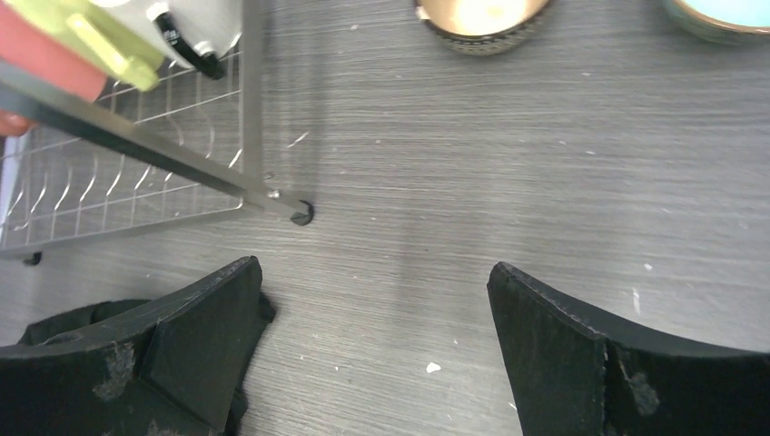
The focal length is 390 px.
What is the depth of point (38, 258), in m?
0.47
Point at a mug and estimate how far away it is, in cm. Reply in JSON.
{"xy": [191, 27], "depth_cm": 32.3}
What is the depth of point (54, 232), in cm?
42.9
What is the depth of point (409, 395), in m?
0.31
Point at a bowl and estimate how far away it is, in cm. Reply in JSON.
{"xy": [496, 34], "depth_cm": 27.2}
